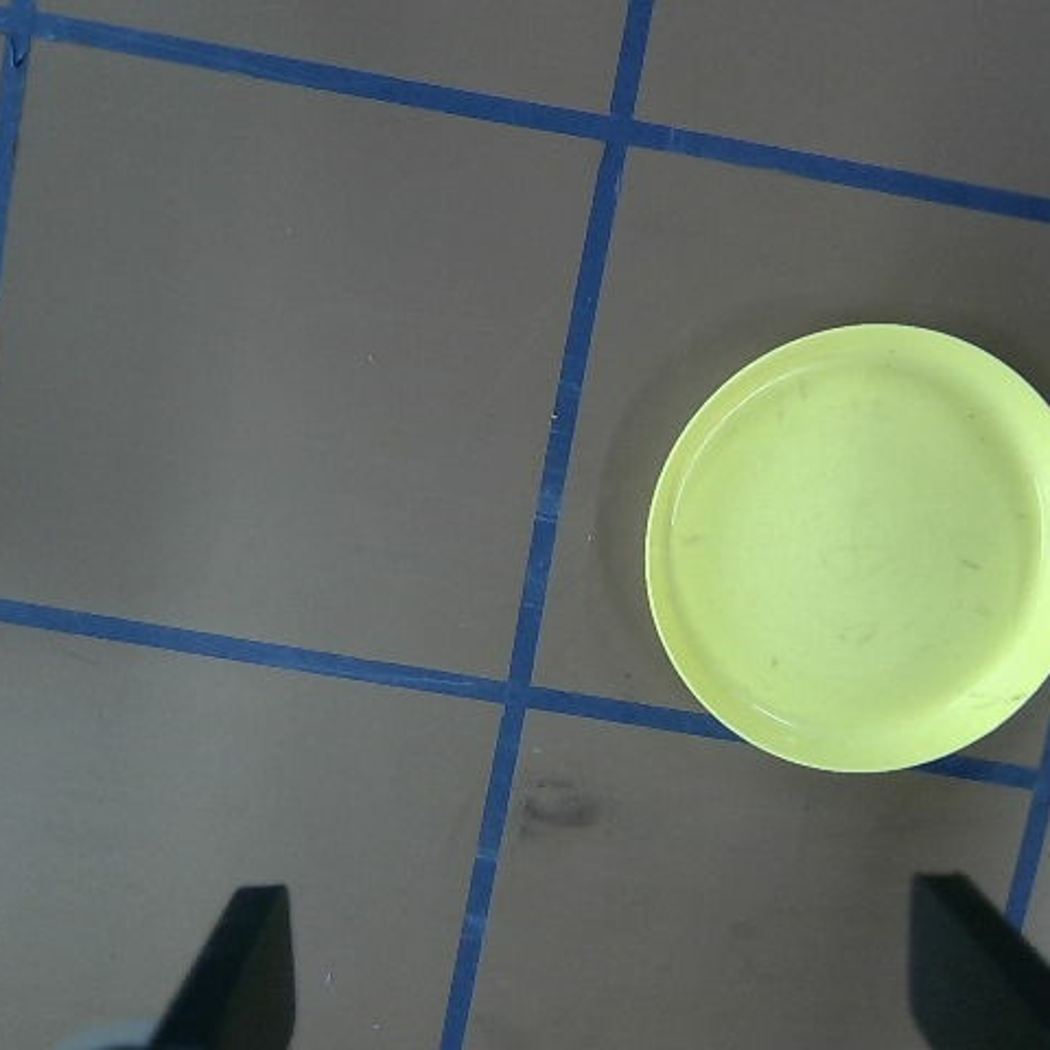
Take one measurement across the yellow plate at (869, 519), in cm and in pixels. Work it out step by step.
Real span ≈ 18.3 cm
Opposite edges: (868, 324), (868, 768)
Span in pixels = 768 - 324 = 444 px
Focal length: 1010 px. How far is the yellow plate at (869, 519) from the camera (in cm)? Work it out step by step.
Depth = focal length * real span / span in pixels = 1010 * 18.3 / 444 = 41.6 cm
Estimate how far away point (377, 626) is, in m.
0.426
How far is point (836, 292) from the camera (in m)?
0.413
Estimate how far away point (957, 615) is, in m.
0.425
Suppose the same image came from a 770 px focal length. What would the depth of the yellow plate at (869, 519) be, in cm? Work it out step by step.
Depth = focal length * real span / span in pixels = 770 * 18.3 / 444 = 31.7 cm
